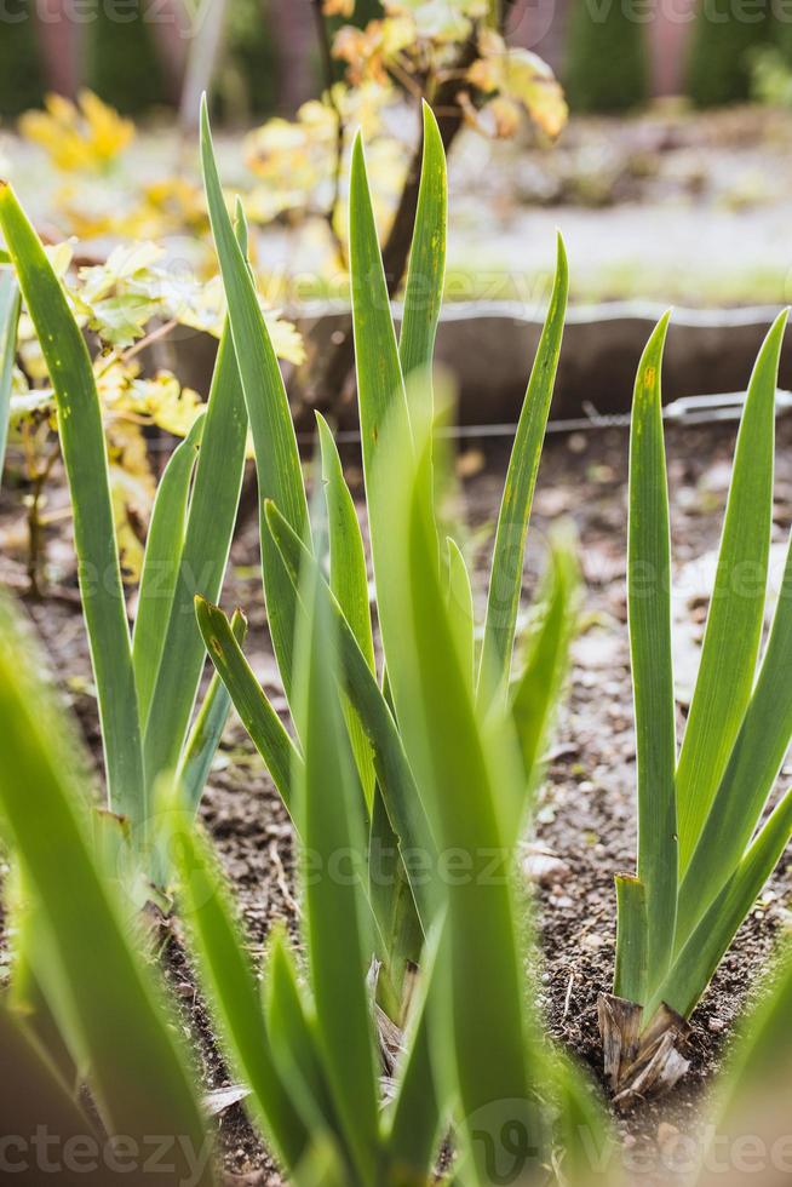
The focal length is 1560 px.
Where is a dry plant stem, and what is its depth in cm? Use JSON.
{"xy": [641, 1049], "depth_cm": 60.9}
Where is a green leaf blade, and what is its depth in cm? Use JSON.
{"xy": [652, 658], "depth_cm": 58.0}
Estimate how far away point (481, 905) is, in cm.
44.8
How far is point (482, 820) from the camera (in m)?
0.443
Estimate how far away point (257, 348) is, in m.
0.575
